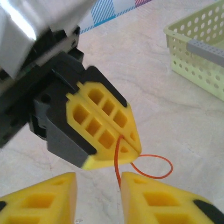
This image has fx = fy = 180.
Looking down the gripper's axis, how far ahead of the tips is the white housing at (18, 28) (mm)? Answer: 6
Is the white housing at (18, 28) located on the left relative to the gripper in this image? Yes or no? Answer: yes
